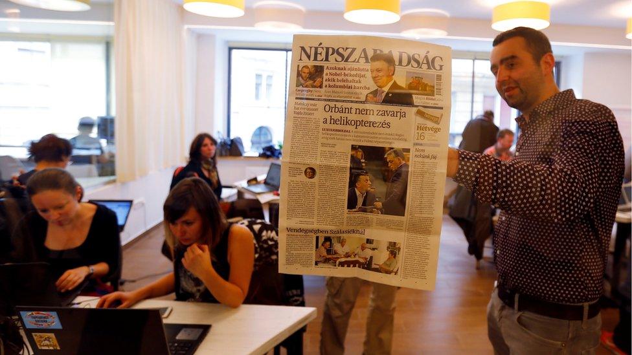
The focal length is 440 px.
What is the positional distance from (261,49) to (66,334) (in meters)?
6.73

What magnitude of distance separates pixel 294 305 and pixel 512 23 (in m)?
1.62

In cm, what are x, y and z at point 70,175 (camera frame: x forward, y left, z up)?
(191, 108, 1)

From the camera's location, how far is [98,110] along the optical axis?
4.25 meters

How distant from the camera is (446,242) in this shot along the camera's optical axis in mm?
5035

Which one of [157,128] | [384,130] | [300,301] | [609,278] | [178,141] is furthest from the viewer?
[178,141]

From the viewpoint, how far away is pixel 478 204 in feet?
12.1

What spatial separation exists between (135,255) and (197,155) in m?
1.30

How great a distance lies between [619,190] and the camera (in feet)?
3.40

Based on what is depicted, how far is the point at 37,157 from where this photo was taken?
9.26 ft

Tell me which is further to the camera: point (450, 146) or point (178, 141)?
point (178, 141)

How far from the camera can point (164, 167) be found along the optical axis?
5527mm

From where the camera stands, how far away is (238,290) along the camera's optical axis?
1.53 meters

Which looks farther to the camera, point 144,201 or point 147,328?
point 144,201

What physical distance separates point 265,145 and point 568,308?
6342 millimetres

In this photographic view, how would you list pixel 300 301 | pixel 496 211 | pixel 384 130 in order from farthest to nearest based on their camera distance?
pixel 496 211 → pixel 300 301 → pixel 384 130

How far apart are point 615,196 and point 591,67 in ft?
18.1

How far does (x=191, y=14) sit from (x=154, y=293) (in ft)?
16.9

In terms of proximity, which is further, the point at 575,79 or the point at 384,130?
the point at 575,79

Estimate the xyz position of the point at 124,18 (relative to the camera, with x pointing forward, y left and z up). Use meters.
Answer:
(4.20, 1.85, 1.54)

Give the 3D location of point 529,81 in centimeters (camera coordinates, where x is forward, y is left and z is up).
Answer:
(106, -52, 24)

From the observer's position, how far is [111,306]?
4.95 ft

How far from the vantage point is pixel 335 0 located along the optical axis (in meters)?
5.03
